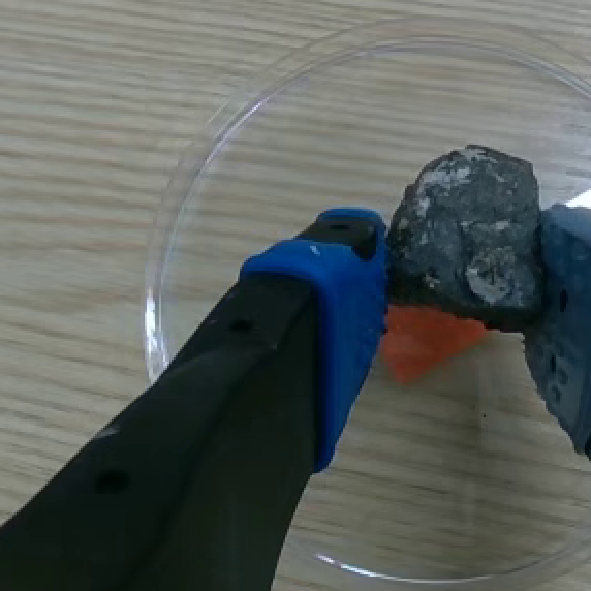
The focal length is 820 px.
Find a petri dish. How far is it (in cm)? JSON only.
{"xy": [455, 488], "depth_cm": 13.2}
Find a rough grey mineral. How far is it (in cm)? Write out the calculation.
Pixel: (465, 244)
Endpoints: (465, 147), (465, 317)
Apparent size = 317 − 147 = 170 px
Physical size ≈ 2.8 cm
Distance from the camera = focal length × physical size ÷ apparent size = 820 × 2.8 ÷ 170 = 13.5 cm
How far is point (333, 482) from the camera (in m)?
0.132
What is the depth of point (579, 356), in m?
0.125
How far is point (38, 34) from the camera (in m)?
0.152
